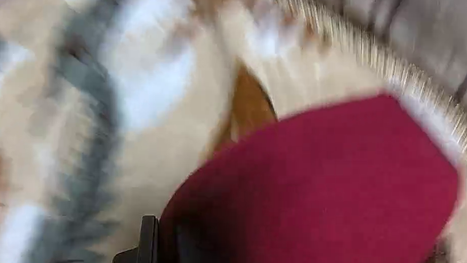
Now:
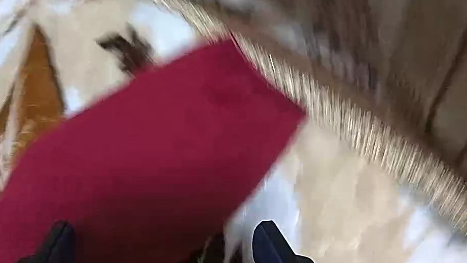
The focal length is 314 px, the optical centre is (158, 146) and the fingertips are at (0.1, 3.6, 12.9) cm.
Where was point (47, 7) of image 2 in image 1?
[251, 43]
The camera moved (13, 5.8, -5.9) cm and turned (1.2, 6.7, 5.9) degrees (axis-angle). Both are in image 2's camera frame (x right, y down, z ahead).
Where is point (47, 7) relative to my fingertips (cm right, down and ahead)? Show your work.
Match in image 1: (251, 43)
Lens distortion: too large to triangulate
Depth by eye ≈ 25.7 cm
Right of the camera ≈ -10.2 cm
Down from the camera ≈ -12.8 cm
From the fingertips = (right, down, depth) − fingertips = (-10.2, -12.8, 25.7) − (0.1, 3.6, 12.9) = (-10.3, -16.4, 12.8) cm
Is that point where the fingertips would close? no
